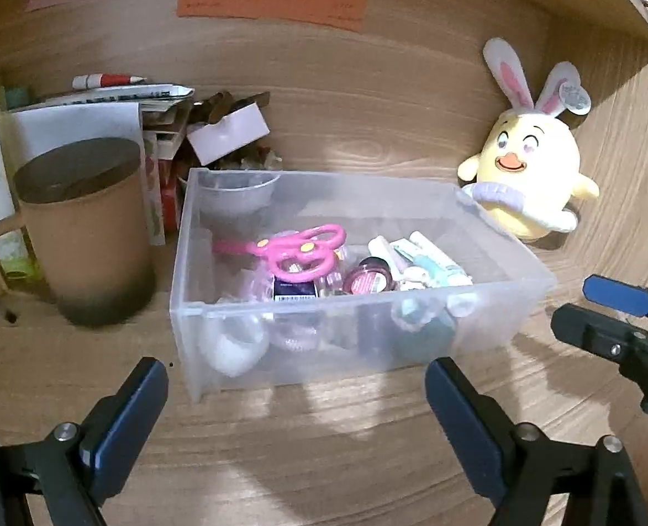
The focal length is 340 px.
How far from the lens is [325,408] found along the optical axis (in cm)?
19.4

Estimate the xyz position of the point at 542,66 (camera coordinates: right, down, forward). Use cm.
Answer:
(36.4, -31.9, 40.0)

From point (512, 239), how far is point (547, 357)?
113 mm

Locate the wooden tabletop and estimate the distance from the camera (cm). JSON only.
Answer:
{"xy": [298, 491], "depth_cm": 14.8}

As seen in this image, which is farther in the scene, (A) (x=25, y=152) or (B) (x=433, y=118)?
(B) (x=433, y=118)

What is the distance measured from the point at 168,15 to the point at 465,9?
1.205 ft

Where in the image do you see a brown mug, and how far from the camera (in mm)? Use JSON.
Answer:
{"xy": [88, 232], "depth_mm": 162}

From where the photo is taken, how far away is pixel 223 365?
0.555 feet

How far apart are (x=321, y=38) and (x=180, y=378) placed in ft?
1.194

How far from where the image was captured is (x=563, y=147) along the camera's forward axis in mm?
337

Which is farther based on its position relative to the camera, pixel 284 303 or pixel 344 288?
pixel 344 288

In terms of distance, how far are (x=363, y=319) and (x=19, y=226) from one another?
0.714 ft

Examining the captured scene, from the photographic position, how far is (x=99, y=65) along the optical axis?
259mm

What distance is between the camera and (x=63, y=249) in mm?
160

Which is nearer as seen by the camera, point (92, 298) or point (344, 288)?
point (92, 298)

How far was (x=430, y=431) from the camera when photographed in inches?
7.39

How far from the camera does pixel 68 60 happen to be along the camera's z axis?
239 millimetres

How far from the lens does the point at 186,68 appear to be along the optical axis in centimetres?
30.0

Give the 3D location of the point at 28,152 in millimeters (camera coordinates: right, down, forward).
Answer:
(-218, -85, 172)

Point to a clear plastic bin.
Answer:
(353,347)
